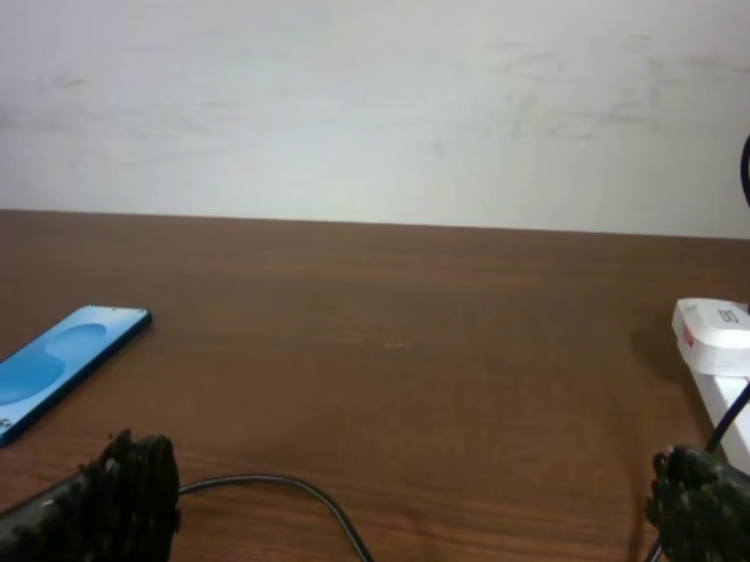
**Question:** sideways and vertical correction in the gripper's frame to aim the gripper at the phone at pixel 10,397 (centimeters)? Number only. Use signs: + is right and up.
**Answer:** -29.7, -15.5

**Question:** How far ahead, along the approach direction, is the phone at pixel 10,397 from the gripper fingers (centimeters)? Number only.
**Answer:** 21.7

